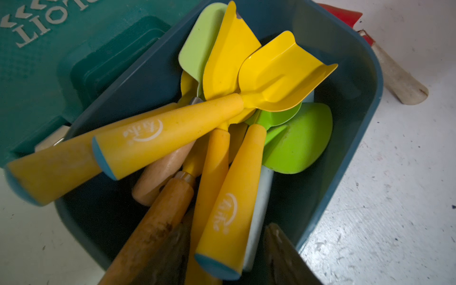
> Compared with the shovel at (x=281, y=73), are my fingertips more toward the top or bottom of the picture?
bottom
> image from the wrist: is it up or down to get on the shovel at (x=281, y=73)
up
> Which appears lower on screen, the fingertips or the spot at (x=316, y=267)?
the spot at (x=316, y=267)
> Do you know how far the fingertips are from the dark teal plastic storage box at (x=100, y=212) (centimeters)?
9.2 cm
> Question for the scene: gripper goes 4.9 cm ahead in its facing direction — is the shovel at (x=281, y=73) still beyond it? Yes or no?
yes
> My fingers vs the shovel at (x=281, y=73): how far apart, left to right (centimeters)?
5.4 cm to the right
